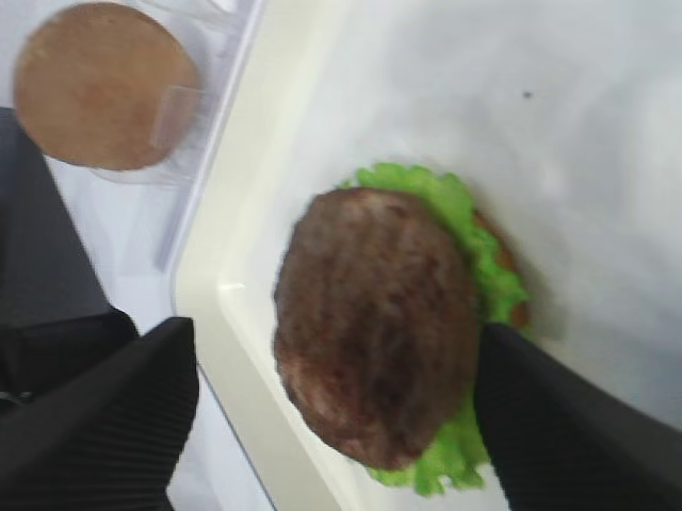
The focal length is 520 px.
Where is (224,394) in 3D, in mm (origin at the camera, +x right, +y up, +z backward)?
(-63, -82, -275)

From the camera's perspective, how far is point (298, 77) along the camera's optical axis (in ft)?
0.803

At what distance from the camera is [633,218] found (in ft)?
0.479

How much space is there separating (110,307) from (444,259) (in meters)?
0.397

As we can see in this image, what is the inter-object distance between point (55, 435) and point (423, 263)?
0.353 ft

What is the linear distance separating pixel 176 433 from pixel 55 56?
22.9 centimetres

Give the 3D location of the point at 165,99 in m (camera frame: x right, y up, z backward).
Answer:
(-0.100, 0.079, -0.293)

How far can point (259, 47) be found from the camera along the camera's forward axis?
238mm

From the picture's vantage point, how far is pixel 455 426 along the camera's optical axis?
0.545 ft

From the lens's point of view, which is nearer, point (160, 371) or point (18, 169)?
point (160, 371)

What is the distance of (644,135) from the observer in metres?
0.143

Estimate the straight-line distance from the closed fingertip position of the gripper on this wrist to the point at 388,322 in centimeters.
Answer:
3.5

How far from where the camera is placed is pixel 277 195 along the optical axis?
0.267 meters

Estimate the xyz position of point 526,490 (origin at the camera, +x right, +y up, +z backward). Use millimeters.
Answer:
(33, -45, -95)

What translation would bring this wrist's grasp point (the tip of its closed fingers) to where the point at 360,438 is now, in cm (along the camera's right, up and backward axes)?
(0.6, -3.5, -3.5)

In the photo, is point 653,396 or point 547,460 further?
point 653,396

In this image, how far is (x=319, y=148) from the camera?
24.1 cm

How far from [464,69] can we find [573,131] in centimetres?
4.6

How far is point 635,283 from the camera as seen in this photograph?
0.147 m

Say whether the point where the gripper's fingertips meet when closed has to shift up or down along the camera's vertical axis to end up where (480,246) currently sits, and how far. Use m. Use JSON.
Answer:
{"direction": "up", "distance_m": 0.023}

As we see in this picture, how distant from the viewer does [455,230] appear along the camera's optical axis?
162mm

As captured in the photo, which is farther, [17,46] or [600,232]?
[17,46]

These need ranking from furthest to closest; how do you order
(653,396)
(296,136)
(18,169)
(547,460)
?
(18,169)
(296,136)
(653,396)
(547,460)

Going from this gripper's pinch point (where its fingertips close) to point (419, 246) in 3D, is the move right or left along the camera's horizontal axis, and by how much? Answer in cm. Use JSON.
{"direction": "right", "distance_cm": 2.3}

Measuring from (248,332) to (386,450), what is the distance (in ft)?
0.508

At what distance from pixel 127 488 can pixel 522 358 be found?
0.073 metres

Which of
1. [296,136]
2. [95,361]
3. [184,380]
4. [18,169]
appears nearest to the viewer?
[184,380]
